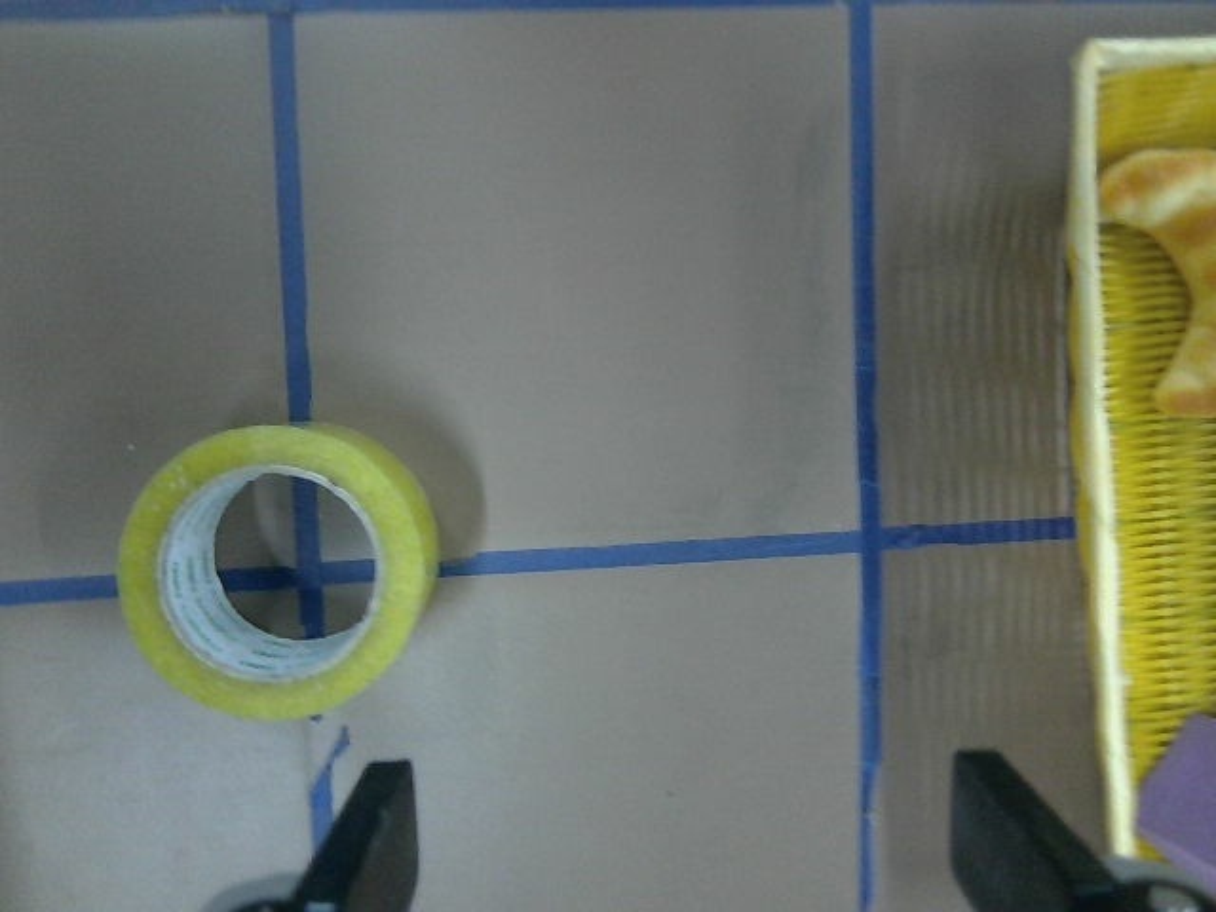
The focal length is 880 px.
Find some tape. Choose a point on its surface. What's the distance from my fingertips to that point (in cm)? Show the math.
Where the fingertips would meet: at (677, 776), depth ~ 16.0 cm
Tape: at (251, 673), depth ~ 33.3 cm
Ahead = object depth - fingertip depth = 33.3 - 16.0 = 17.3 cm
Right of the fingertips ~ -14.8 cm
Down from the fingertips ~ 2.3 cm
Distance = sqrt(ahead**2 + right**2 + down**2) = sqrt(17.3**2 + (-14.8)**2 + 2.3**2) = 22.9 cm
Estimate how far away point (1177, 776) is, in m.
0.379
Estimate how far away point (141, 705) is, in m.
0.378
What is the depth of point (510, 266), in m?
0.372
